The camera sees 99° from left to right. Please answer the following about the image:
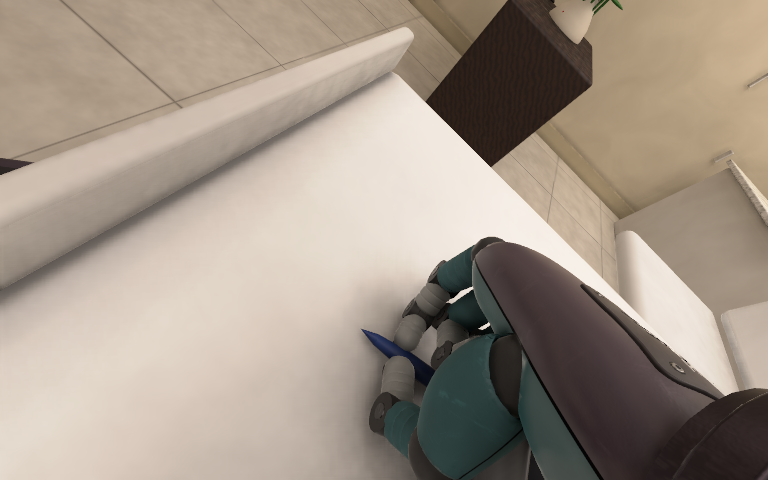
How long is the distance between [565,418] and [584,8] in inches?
97.66

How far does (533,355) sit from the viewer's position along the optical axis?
0.270 ft

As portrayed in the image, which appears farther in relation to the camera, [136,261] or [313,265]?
[313,265]

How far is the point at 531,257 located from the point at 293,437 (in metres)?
0.12

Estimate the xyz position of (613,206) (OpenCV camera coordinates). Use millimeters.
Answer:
(2235, -326, 3211)

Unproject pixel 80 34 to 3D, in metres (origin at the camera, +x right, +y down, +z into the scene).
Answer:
(-1.034, -0.700, 1.123)

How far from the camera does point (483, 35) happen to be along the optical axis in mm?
1790

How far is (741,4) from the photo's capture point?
2166mm

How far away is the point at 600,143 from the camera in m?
2.99

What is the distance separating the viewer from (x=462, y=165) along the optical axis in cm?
31.0

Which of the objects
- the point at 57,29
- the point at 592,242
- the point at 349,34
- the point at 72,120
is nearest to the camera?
the point at 72,120

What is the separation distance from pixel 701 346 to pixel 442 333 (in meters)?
1.53

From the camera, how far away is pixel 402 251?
21.6 cm

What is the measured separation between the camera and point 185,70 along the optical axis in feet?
4.22

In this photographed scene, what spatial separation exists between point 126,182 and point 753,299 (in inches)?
102.74

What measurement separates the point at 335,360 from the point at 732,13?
3.49 meters

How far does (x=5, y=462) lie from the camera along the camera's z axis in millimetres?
94

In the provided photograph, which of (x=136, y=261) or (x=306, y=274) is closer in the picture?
(x=136, y=261)

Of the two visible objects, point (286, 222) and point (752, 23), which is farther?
point (752, 23)

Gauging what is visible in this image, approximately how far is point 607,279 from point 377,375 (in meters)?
2.85

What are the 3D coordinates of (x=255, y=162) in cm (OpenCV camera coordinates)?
(-7.3, -4.4, 18.7)

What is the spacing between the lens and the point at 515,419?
0.284 ft

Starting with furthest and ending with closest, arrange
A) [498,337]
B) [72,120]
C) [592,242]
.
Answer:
[592,242] > [72,120] > [498,337]
